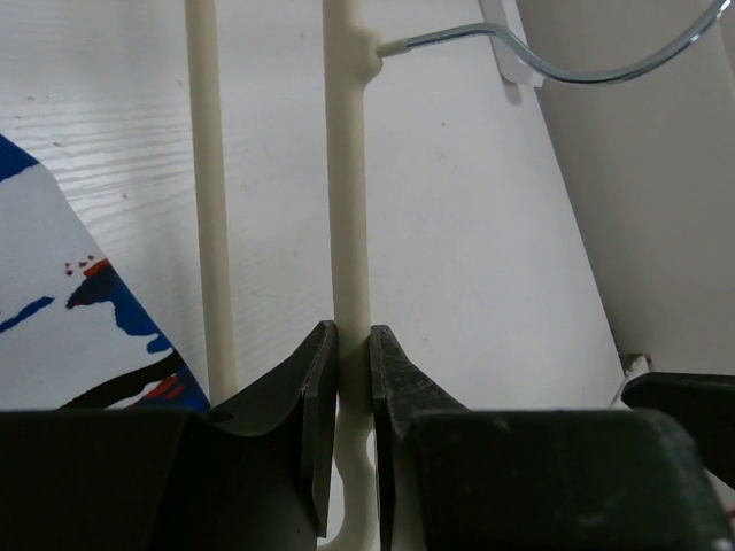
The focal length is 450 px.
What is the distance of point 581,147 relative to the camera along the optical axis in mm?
494

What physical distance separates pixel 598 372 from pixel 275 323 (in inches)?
13.97

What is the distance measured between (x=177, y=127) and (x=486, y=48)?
0.297m

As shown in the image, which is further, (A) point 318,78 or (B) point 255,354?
(A) point 318,78

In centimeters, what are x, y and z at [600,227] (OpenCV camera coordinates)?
(26.4, -6.2, 51.3)

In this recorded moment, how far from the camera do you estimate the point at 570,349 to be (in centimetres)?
40.0

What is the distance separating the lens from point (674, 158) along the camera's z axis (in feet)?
1.454

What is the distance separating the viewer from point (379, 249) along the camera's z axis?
0.854 ft

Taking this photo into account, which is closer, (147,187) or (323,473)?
(323,473)

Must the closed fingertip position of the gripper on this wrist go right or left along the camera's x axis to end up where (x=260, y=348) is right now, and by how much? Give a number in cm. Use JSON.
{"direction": "left", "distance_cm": 4.4}

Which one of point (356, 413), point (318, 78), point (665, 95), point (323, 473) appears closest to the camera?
point (323, 473)

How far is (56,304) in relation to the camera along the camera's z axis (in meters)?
0.138

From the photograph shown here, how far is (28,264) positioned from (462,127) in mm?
289

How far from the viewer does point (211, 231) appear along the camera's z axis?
0.152m

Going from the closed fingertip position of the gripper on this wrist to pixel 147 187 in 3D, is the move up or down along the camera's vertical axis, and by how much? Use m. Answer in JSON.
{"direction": "up", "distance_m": 0.054}

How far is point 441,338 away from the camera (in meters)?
0.285

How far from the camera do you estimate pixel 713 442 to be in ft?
0.450

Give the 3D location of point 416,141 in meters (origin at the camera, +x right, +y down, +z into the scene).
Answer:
(0.030, -0.093, 0.298)

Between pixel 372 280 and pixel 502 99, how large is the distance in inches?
9.35

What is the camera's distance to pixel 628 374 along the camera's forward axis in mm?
496

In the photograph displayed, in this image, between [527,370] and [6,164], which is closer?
[6,164]

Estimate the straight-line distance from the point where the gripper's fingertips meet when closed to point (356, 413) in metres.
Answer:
0.028

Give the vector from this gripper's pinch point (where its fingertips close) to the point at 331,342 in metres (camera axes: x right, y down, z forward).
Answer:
(-0.005, 0.000, -0.027)

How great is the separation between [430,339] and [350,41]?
19.2 cm

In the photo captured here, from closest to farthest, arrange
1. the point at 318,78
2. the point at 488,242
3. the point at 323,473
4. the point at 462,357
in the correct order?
the point at 323,473, the point at 318,78, the point at 462,357, the point at 488,242

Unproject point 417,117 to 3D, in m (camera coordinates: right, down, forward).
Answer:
(0.032, -0.111, 0.303)
